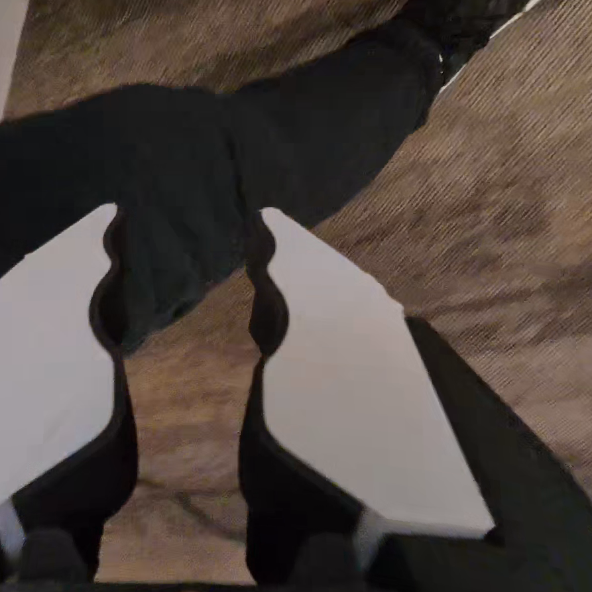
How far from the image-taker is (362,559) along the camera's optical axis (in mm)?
70

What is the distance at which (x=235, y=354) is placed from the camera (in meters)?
1.099

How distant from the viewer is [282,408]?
7.8 centimetres

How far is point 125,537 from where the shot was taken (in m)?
1.411

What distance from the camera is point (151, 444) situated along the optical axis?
124.1 cm

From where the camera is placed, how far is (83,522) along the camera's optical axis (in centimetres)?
7.0

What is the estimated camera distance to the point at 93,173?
0.260 meters

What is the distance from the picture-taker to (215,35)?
830 millimetres

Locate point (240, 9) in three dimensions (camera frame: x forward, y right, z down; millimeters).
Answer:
(811, -91, -451)

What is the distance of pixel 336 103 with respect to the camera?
43.5 cm

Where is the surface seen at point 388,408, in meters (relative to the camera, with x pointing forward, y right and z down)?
(0.081, 0.012, 0.016)

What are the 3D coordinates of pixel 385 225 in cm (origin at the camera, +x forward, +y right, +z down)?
(93.8, 13.9, -12.1)
